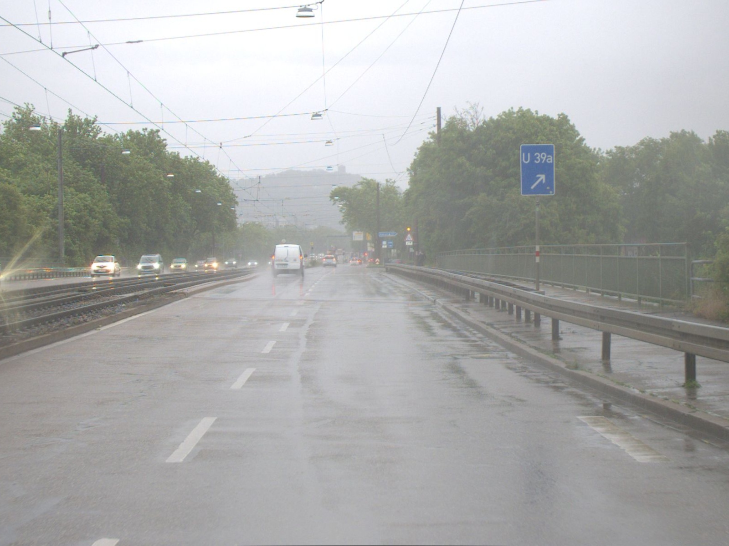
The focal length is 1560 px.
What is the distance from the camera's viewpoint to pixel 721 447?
12.1 m

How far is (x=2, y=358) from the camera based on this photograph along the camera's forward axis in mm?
20366

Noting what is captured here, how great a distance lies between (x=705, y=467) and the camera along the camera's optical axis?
11152 mm

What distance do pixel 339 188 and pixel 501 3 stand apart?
432cm

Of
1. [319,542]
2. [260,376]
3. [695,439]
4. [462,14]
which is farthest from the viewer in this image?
[462,14]

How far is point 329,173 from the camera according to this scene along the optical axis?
27.8 metres

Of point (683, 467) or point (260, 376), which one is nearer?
point (683, 467)

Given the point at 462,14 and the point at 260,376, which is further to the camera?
the point at 462,14

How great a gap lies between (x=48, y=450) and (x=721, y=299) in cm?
1906

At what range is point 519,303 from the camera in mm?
33144

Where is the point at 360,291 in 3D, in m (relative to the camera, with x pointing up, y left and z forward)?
(-0.33, 0.08, 27.87)

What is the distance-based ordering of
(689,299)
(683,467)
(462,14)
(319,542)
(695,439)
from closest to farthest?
(319,542) < (683,467) < (695,439) < (462,14) < (689,299)

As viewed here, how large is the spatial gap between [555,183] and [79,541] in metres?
20.4

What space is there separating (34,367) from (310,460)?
9.19m

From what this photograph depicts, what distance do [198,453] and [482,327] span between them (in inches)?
649

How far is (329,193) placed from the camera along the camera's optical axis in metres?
27.8

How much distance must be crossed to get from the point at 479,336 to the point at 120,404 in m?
13.2

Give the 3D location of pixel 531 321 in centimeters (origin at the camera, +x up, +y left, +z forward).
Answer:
(-86, -295, 2763)

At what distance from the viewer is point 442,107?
27659 mm

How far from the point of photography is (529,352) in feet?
90.8

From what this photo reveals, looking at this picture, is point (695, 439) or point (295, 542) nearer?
point (295, 542)

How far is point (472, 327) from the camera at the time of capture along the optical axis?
90.9 feet

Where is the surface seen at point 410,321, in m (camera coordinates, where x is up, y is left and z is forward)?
(-0.86, -0.82, 27.79)
